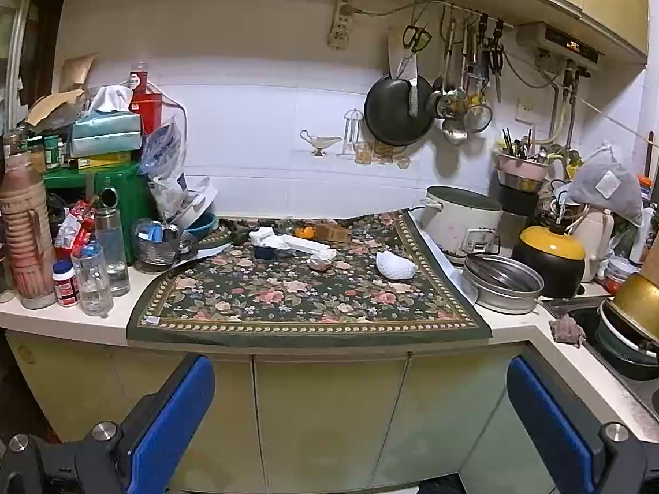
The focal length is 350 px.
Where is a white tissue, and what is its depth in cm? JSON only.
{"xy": [396, 268], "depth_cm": 83.3}
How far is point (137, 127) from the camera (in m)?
0.689
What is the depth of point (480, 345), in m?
0.733
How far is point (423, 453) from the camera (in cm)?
89.9
